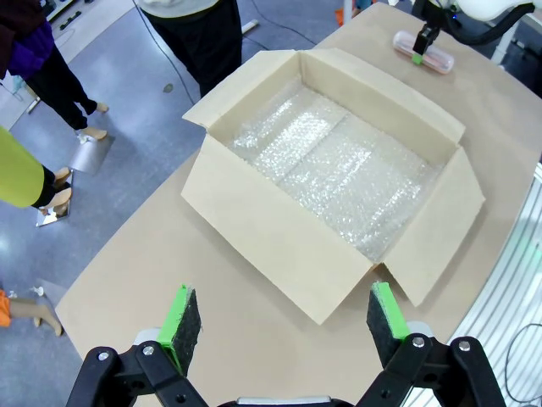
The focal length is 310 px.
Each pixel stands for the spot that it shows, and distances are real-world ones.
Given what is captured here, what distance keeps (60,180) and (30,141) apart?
0.98m

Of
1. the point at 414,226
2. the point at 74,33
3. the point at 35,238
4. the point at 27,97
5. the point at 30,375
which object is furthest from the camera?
the point at 74,33

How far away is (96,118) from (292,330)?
220.9cm

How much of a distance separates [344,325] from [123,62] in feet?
8.69

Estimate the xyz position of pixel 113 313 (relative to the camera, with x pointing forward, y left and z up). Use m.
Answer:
(0.513, 0.303, -0.202)

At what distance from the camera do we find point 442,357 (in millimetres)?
88

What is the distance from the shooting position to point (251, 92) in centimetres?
54.9

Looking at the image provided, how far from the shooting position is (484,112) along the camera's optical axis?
0.56 meters

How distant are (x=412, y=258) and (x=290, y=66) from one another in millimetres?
424

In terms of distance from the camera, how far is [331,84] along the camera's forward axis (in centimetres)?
56.8

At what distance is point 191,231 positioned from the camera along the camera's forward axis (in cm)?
55.3

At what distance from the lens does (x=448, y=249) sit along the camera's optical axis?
17.01 inches

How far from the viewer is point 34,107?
89.17 inches

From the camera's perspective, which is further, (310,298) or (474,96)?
(474,96)

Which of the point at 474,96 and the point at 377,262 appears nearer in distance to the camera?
the point at 377,262

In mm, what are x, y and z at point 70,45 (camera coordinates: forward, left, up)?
(2487, 2166, 1762)

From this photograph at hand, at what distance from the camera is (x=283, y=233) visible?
452 mm

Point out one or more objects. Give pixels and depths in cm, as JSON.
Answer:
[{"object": "box", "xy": [279, 246], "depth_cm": 45.7}, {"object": "pink case", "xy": [434, 59], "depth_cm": 61.2}]
